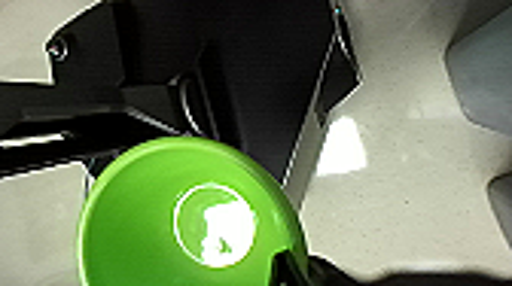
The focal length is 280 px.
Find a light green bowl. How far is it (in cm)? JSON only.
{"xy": [190, 223], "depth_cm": 18.2}
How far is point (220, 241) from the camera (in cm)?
17.8
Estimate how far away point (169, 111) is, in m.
0.388
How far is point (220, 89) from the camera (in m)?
0.468
